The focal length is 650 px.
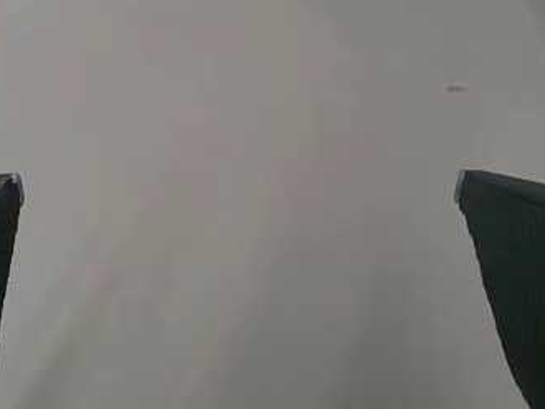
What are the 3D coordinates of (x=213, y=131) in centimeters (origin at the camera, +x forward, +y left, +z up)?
(22.8, 2.1, 2.6)

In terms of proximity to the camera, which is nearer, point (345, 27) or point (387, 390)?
point (387, 390)

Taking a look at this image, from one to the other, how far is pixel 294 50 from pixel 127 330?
0.13m

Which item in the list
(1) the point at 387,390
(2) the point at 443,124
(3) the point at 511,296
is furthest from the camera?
(2) the point at 443,124

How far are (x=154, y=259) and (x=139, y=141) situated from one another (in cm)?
5.0

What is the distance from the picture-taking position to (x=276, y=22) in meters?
0.27

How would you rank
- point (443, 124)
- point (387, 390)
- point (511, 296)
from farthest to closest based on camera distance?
point (443, 124) → point (387, 390) → point (511, 296)

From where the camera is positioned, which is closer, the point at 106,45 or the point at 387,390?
the point at 387,390

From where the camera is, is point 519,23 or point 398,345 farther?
point 519,23

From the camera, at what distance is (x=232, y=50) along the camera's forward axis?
10.08 inches

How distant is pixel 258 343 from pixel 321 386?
0.065 ft

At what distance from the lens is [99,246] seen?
0.20m

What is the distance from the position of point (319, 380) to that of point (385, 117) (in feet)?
0.32

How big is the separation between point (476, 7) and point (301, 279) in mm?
146

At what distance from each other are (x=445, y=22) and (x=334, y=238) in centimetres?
11.6

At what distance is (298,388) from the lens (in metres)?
0.17

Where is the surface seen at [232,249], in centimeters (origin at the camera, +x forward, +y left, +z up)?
(19.7, 1.2, -1.3)

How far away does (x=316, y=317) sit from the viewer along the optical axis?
18.1 cm

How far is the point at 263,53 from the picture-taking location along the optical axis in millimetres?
254

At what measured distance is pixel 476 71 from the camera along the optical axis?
244 mm

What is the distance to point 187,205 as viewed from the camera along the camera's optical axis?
208 millimetres

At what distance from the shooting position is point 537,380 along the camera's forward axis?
8.8 cm

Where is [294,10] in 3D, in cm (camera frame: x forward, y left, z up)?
(27.0, -0.9, 8.1)
